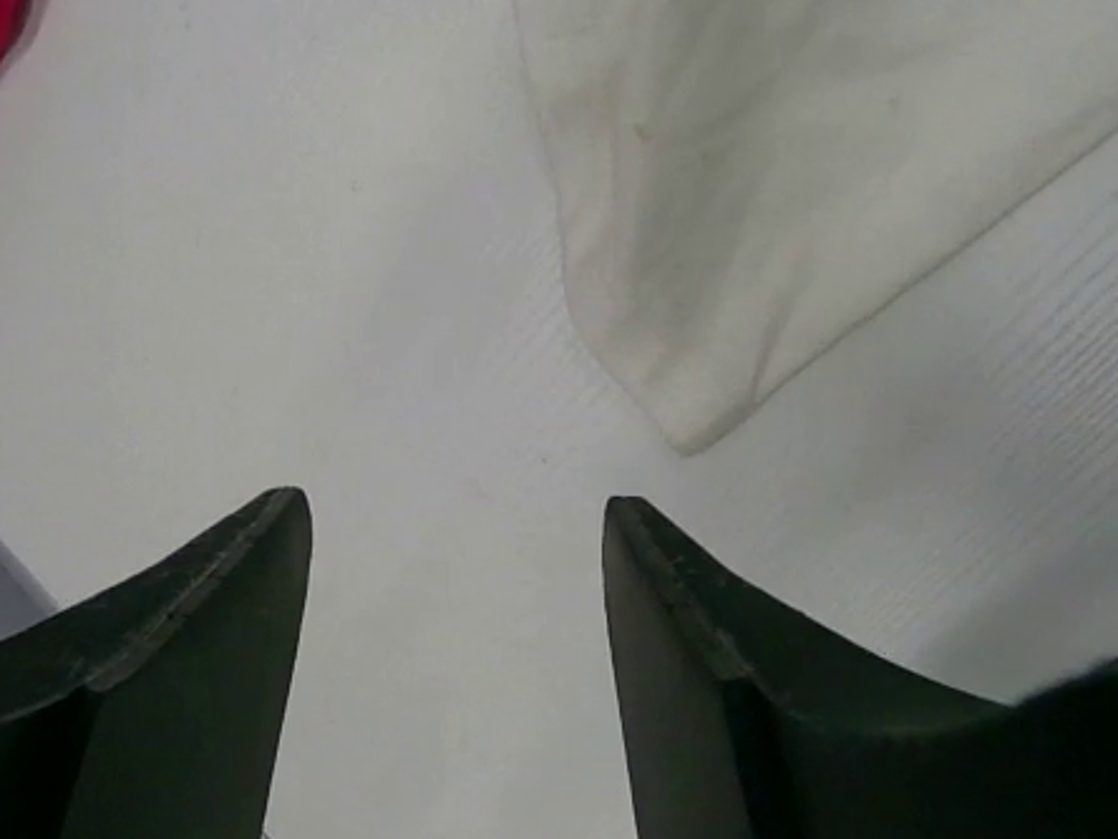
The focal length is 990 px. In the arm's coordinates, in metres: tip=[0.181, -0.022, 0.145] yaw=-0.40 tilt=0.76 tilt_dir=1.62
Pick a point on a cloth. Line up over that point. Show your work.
Cloth: pixel (839, 13)
Going straight down, the gripper lands at: (664, 366)
Gap right in the picture ~ 0.040 m
Gap up in the picture ~ 0.091 m
Picture right, in the arm's axes = (cos(yaw), sin(yaw)) = (cos(-0.40), sin(-0.40)) = (0.921, -0.389)
Picture up, in the arm's axes = (-sin(yaw), cos(yaw)) = (0.389, 0.921)
Move = gap right * picture right + gap up * picture up = 0.040 * (0.921, -0.389) + 0.091 * (0.389, 0.921) = (0.072, 0.068) m
New position = tip + move = (0.181, -0.022) + (0.072, 0.068) = (0.253, 0.046) m
Distance to move = sqrt(0.072**2 + 0.068**2) = 0.099 m
Lined up before moving (within 0.02 m)? 0.099 >= 0.02, so no
